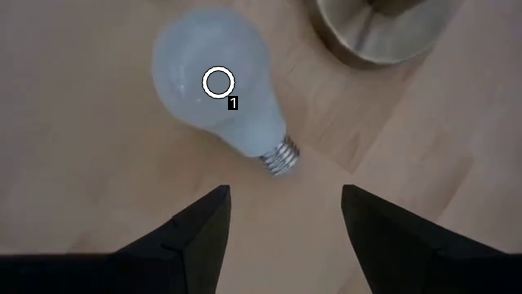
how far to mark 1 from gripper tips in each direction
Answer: Left by 3.0cm, up by 4.4cm and forward by 2.1cm.
